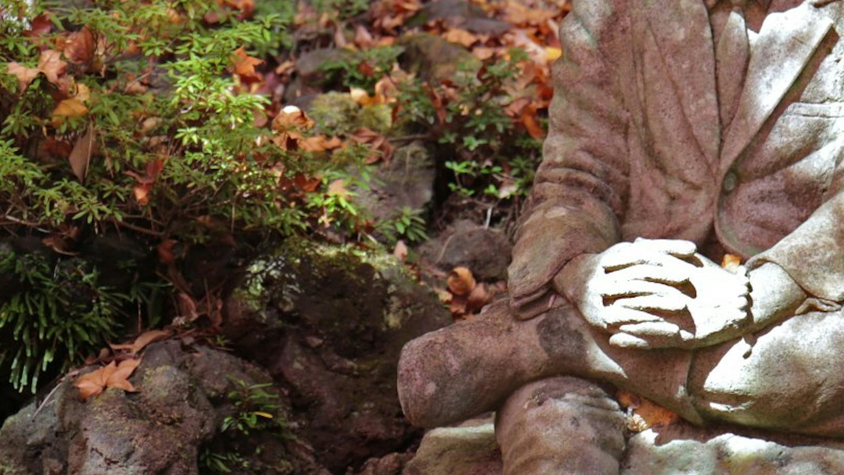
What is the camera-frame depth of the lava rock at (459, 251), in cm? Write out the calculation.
Edge pixels: (421, 245), (506, 269)
Actual size across the view ≈ 28.6 cm
Apparent size = √((506 - 421)² + (269 - 245)²) = 88 px
Focal length ≈ 1930 px
Depth = focal length · actual size / apparent size = 1930 · 28.6 / 88 = 627.2 cm
